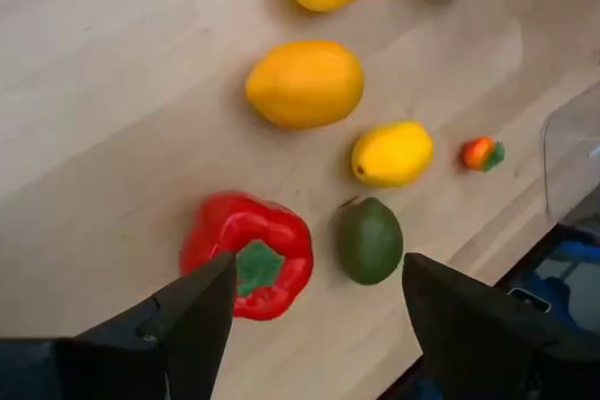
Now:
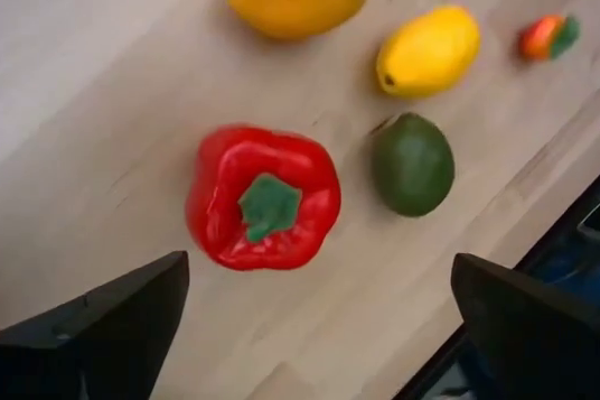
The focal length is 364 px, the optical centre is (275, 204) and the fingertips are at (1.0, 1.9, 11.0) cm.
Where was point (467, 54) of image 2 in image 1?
[421, 163]
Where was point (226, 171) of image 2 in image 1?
[227, 234]
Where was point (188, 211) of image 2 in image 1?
[183, 258]
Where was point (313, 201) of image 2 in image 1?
[292, 266]
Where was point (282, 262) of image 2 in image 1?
[259, 313]
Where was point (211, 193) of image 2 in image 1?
[209, 248]
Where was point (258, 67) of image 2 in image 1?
[259, 146]
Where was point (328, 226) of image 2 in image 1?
[300, 288]
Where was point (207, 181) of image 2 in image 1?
[208, 238]
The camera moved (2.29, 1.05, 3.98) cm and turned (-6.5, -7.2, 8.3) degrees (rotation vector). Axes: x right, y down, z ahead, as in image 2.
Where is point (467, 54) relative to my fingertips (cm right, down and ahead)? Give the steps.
Match in image 1: (421, 163)
Lens distortion: small
With the camera's turn undone = (421, 163) rotated by (6.5, 7.2, -8.3) degrees = (470, 91)
Disparity in y = 91 - 54 = 37 px
Pixels from centre = 91 - 204 = -113 px
Depth = (focal length * move down - pixels from centre * move ahead) / disparity = (364 * 1.05 - (-113) * 3.98) / 37 = (382.2 - (-449.74)) / 37 = 831.94 / 37 = 22.5 cm
Right of the camera: about 12.0 cm
Down from the camera: about -9.4 cm
Offset = (right, down, depth) - fingertips = (12.0, -9.4, 22.5) - (1.0, 1.9, 11.0) = (11.0, -11.3, 11.5) cm
Would the fingertips close on that exact spot? no
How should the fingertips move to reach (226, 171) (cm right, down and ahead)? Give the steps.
Match in image 1: (227, 234)
Lens distortion: small
With the camera's turn undone = (227, 234) rotated by (6.5, 7.2, -8.3) degrees = (275, 196)
Disparity in x = 275 - 226 = 49 px
Pixels from centre = 275 - 275 = 0 px
Depth = (focal length * move right - pixels from centre * move ahead) / disparity = (364 * 2.29 - 0 * 3.98) / 49 = (833.56 - 0) / 49 = 833.56 / 49 = 17.0 cm
Right of the camera = (x - centre x) * depth / focal length = (226 - 275) * 17.0 / 364 = -2.3 cm
Down from the camera = (y - centre y) * depth / focal length = (171 - 204) * 17.0 / 364 = -1.5 cm
Offset = (right, down, depth) - fingertips = (-2.3, -1.5, 17.0) - (1.0, 1.9, 11.0) = (-3.3, -3.4, 6.0) cm
Would the fingertips close on that exact spot? no
